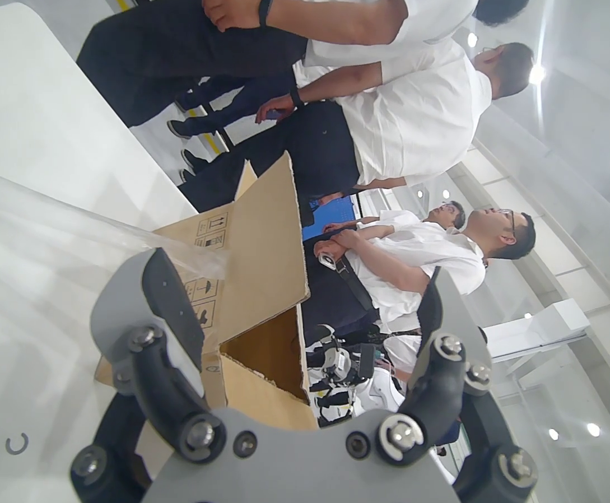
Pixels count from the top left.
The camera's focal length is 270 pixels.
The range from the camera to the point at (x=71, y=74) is 36.5 cm.
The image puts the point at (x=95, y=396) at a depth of 28.0 cm.
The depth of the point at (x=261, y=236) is 30.0 cm.
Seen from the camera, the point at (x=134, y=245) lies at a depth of 24.9 cm.
